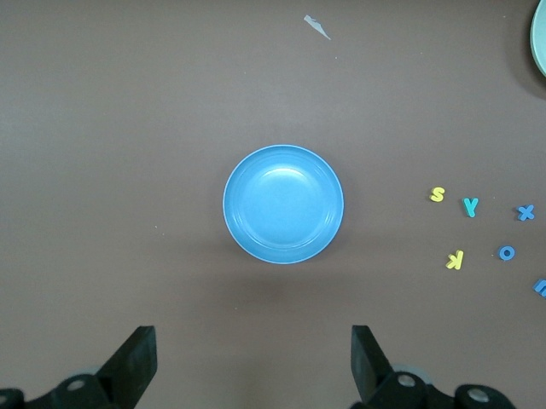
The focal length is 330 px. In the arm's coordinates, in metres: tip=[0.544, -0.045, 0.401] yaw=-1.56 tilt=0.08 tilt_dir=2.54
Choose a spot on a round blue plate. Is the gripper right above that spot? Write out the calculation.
Round blue plate: at (283, 193)
Going straight down, the gripper lands at: (280, 208)
Gap right in the picture ≈ 0.005 m
Gap up in the picture ≈ 0.025 m
Picture right, in the arm's axes = (cos(yaw), sin(yaw)) = (cos(-1.56), sin(-1.56)) = (0.011, -1.000)
Picture up, in the arm's axes = (-sin(yaw), cos(yaw)) = (1.000, 0.011)
Move = gap right × picture right + gap up × picture up = 0.005 × (0.011, -1.000) + 0.025 × (1.000, 0.011) = (0.025, -0.005) m
New position = tip + move = (0.544, -0.045) + (0.025, -0.005) = (0.569, -0.050) m
Length of the move = √(0.025² + (-0.005)²) = 0.025 m
Lined up (within 0.02 m)? 0.025 ≥ 0.02, so no
